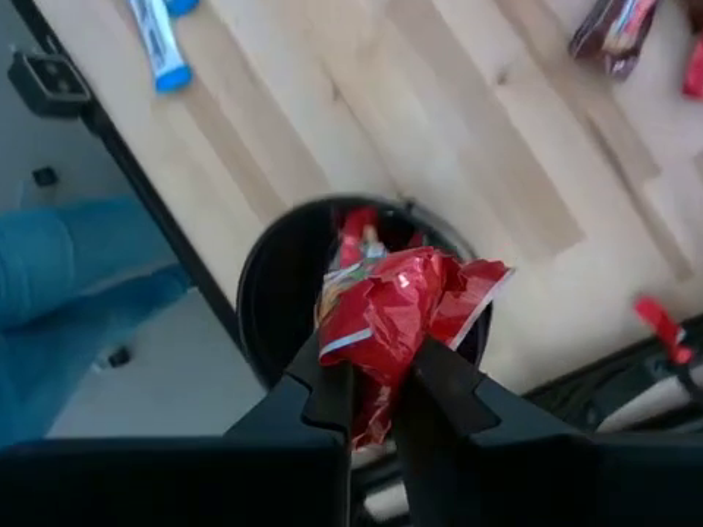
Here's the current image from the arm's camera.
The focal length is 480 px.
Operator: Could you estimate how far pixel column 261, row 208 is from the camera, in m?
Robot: 0.398 m.
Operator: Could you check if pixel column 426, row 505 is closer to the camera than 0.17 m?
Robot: Yes.
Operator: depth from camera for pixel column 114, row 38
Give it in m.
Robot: 0.401 m.
